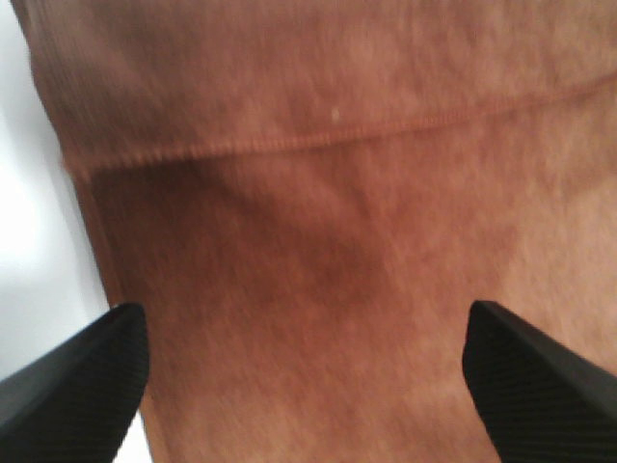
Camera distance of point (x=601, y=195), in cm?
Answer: I'd say 25.3cm.
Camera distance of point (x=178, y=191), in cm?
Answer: I'd say 16.5cm.
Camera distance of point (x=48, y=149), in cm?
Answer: I'd say 15.0cm.
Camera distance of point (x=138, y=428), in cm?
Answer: I'd say 15.5cm.
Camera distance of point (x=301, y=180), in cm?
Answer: I'd say 18.4cm.
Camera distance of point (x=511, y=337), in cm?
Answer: I'd say 9.8cm.
